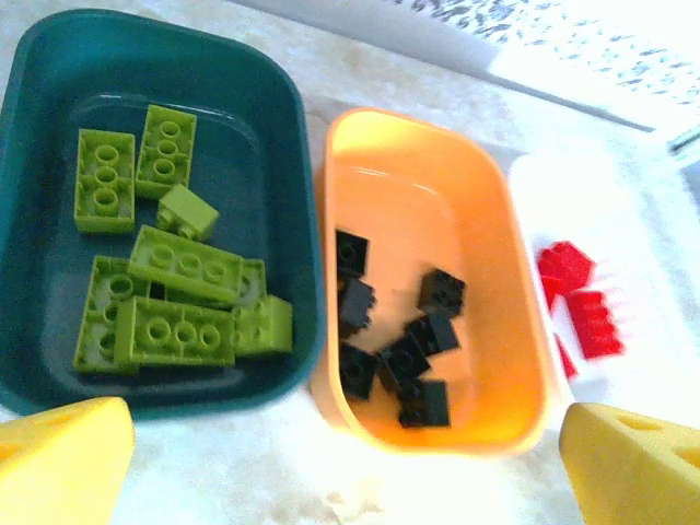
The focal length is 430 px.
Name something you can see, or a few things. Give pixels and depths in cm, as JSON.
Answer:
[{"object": "orange tub", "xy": [514, 307], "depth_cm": 32.4}, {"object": "teal tub", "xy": [33, 89], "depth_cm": 24.0}]

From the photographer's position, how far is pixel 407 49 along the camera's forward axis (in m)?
0.498

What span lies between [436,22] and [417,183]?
0.211 meters

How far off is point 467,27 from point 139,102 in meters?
0.366

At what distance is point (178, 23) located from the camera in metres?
0.364

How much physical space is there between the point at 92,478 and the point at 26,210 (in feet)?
0.683

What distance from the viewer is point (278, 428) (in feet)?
0.902

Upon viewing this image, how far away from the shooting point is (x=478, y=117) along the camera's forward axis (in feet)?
1.597

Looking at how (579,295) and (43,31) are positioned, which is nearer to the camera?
(43,31)

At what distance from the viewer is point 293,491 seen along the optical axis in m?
0.264

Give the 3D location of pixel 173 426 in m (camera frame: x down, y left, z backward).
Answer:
(0.094, 0.100, -0.252)

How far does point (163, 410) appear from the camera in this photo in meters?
0.195

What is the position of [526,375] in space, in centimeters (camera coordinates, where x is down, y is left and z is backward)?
(7.8, -13.0, -30.3)

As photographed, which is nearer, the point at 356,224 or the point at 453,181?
the point at 356,224

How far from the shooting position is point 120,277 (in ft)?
0.809

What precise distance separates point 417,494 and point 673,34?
1.958ft

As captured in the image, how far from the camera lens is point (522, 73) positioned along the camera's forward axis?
1.798 feet

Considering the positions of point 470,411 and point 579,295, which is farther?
point 579,295
